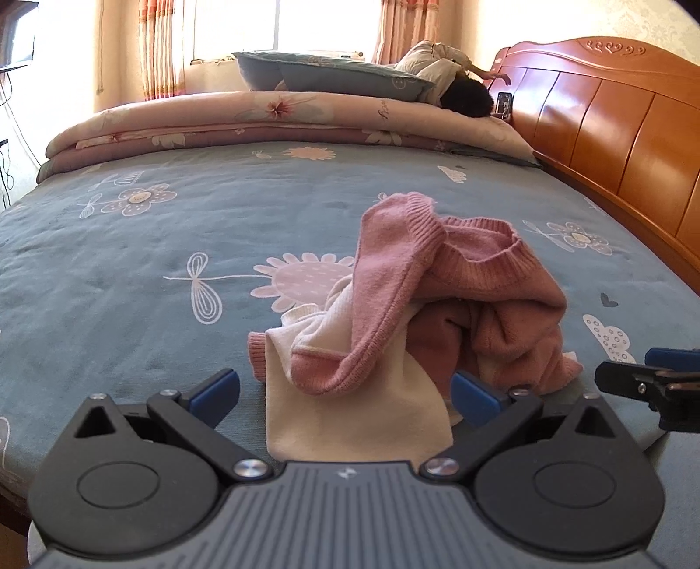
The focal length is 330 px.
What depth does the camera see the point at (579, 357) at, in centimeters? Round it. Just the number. 30
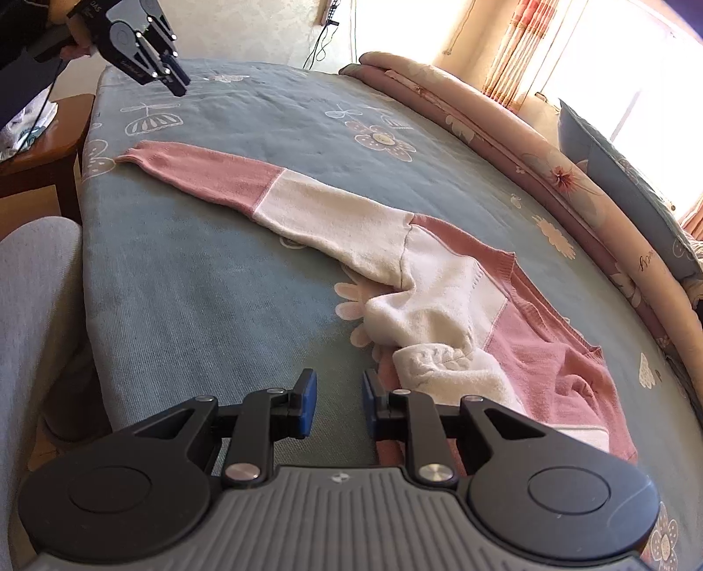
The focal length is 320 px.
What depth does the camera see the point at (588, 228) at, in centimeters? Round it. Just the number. 71
